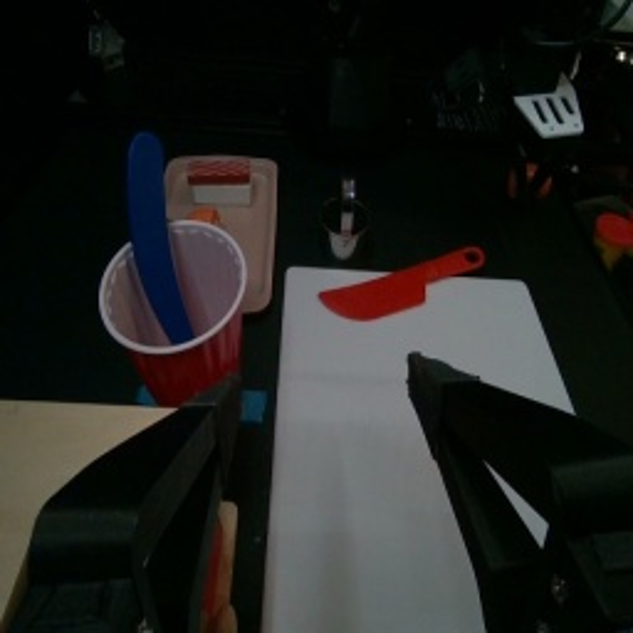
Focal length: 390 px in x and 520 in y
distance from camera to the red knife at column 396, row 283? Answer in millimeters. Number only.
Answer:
430
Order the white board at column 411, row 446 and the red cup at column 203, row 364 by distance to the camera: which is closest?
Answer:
red cup
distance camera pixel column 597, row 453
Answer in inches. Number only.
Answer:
2.4
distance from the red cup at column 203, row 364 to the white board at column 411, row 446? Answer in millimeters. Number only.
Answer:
191
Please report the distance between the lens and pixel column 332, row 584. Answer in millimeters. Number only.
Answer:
275
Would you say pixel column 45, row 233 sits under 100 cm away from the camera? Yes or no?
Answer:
yes
